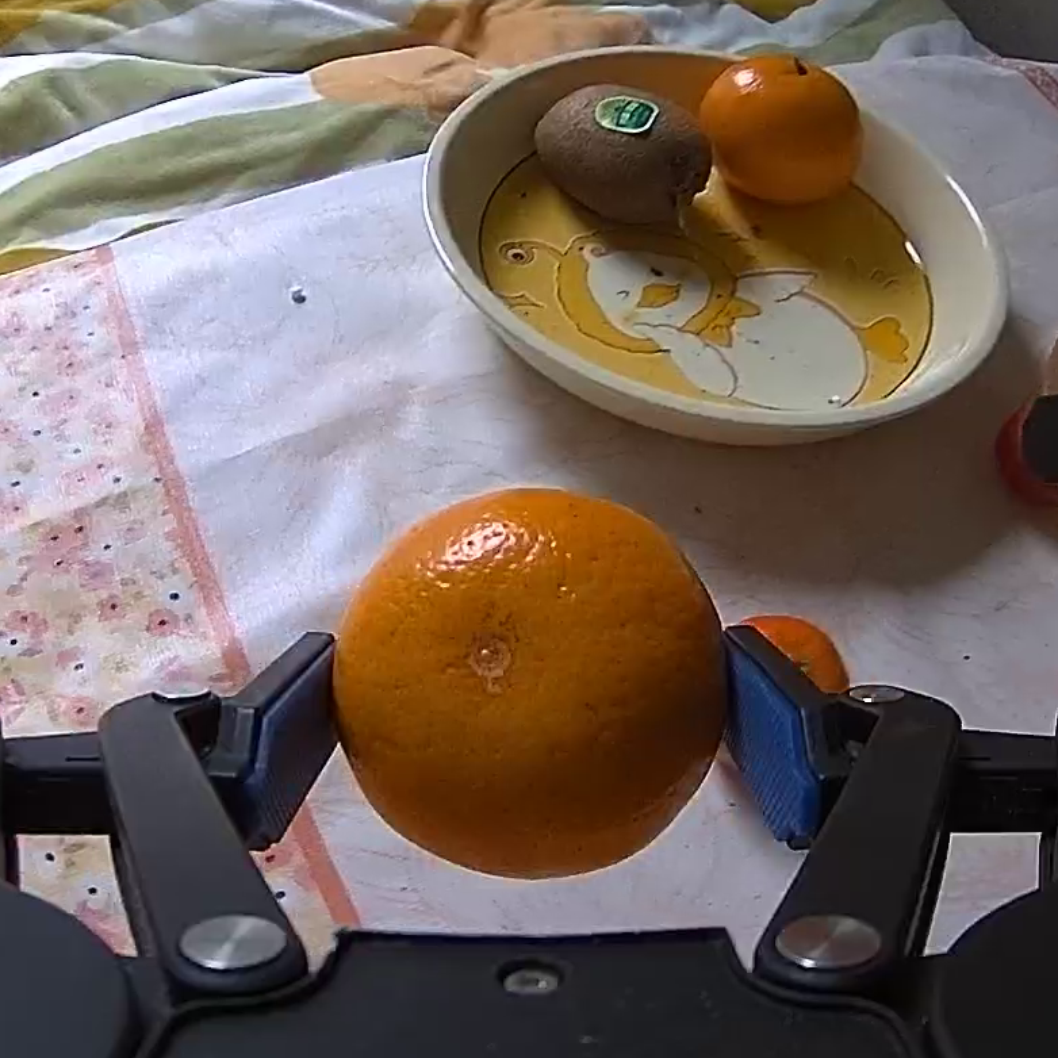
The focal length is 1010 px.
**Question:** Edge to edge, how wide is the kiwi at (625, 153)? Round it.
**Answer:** The kiwi at (625, 153) measures 6 cm across.

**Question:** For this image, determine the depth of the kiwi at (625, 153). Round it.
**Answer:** The kiwi at (625, 153) sits 33 cm from the camera.

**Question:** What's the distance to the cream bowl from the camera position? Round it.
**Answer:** The distance between the lens and the cream bowl is 35 cm.

